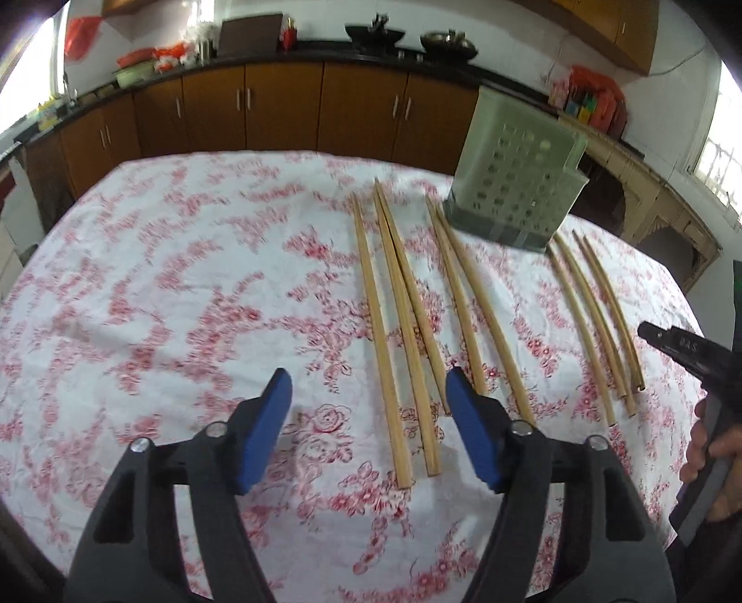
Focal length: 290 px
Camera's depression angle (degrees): 49°
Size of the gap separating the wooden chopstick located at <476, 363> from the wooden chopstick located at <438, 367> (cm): 2 cm
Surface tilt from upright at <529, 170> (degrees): 3°
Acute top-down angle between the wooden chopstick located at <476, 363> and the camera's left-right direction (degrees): 78°
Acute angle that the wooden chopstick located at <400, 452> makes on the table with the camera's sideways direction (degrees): 79°
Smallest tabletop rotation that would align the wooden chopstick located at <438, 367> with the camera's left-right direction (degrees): 68°
